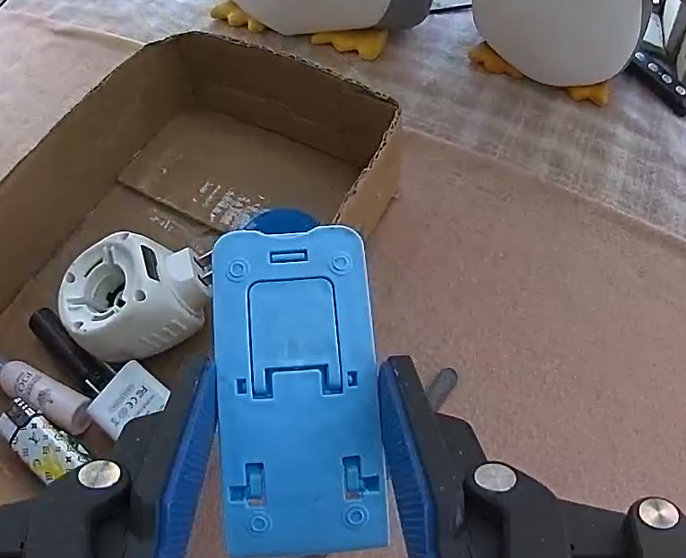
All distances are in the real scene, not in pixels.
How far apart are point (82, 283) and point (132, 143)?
11.9cm

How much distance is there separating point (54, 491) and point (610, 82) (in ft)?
1.347

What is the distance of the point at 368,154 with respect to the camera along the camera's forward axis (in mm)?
306

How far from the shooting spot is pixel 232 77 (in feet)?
1.051

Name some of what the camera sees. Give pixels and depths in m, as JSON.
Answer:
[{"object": "small pink bottle", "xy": [39, 390], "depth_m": 0.235}, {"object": "patterned tube", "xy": [43, 444], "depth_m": 0.215}, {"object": "black tube", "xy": [65, 341], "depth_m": 0.252}, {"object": "cardboard box", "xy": [151, 72], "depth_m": 0.312}, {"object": "white adapter", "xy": [133, 399], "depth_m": 0.229}, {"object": "blue phone stand", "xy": [299, 395], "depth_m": 0.121}]

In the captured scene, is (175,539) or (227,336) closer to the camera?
(175,539)

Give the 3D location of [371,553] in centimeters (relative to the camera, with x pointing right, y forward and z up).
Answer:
(1.4, 22.2, -12.1)

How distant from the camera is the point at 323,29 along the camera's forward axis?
1.236 ft

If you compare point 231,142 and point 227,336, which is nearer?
point 227,336

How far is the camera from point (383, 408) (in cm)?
11.7

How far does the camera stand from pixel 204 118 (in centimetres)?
34.4

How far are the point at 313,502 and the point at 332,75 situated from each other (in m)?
0.223

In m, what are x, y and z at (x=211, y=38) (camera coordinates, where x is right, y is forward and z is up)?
(-0.077, 0.300, 0.142)

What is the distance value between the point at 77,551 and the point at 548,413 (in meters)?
0.231

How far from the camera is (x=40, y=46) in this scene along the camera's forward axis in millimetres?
422

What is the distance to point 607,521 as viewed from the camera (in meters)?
0.077

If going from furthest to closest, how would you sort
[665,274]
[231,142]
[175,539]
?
[231,142] > [665,274] > [175,539]

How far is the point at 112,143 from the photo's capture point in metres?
0.310
